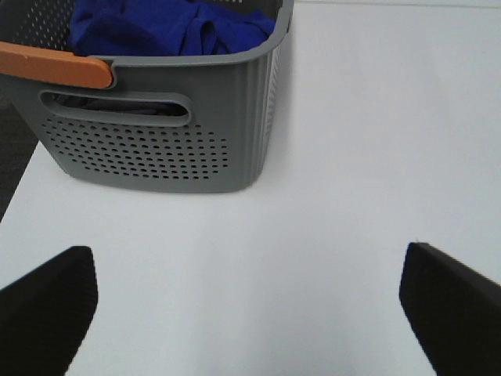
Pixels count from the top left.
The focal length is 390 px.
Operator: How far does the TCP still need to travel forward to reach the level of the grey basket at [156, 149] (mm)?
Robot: 236
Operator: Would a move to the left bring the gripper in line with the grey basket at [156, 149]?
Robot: Yes.
